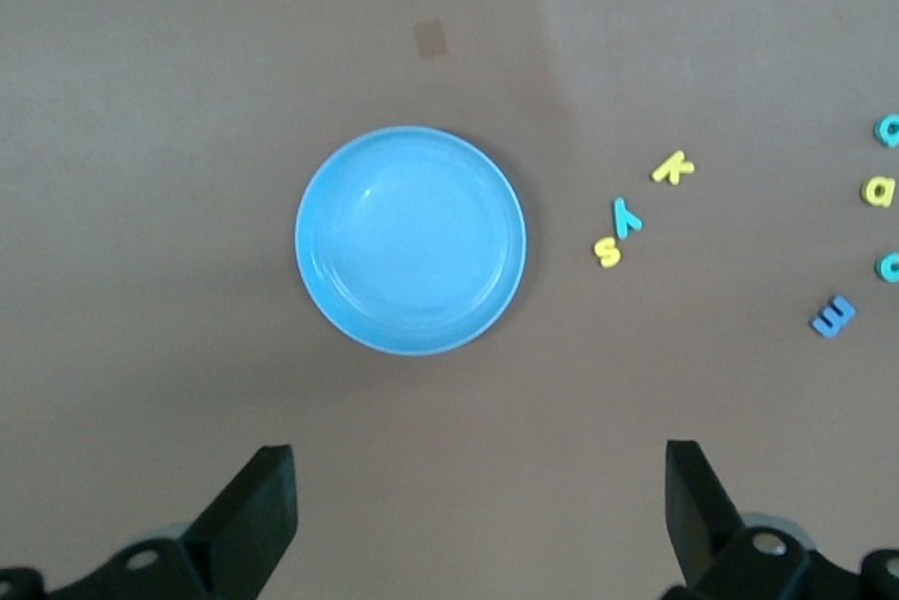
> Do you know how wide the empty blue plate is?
I'd put it at 19.9 cm.
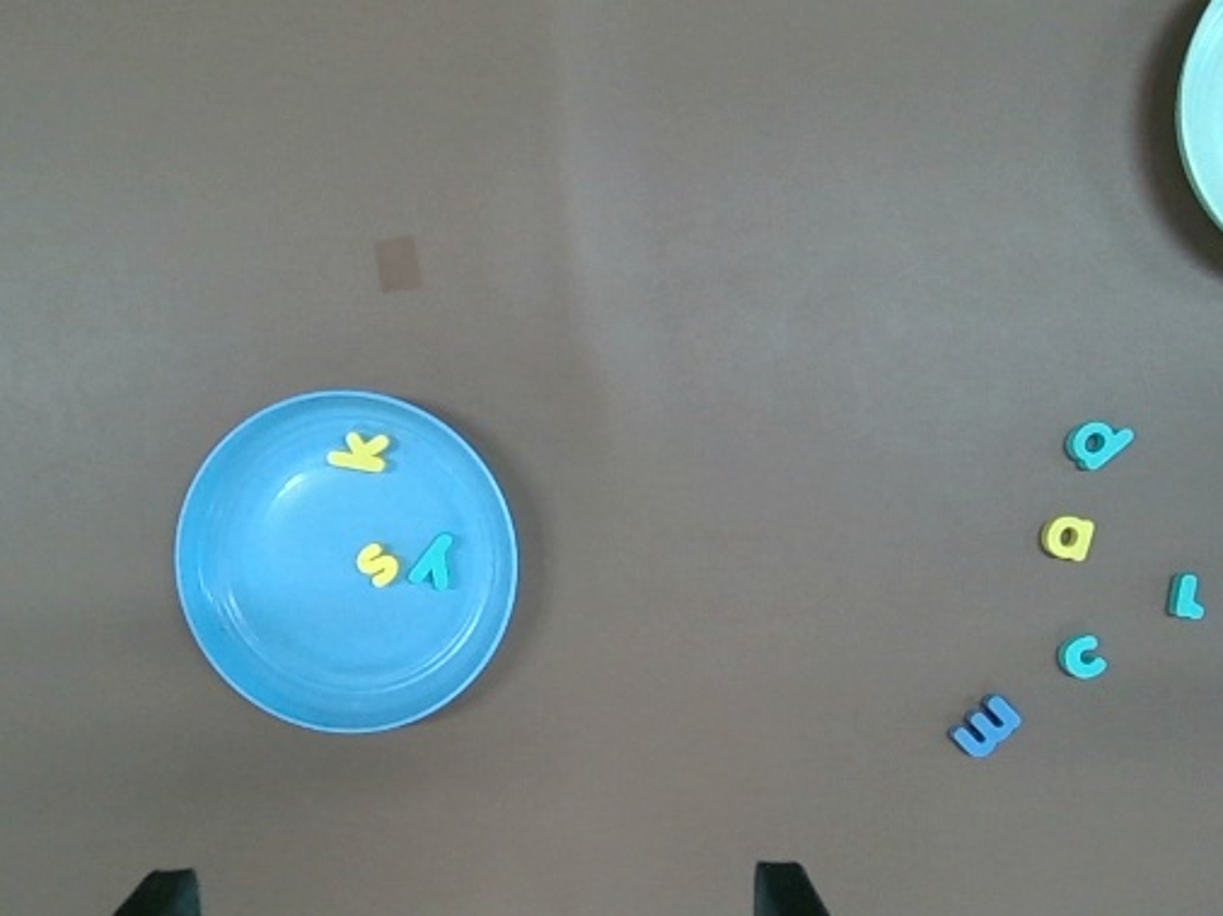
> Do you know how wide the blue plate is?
I'd put it at 19.8 cm.
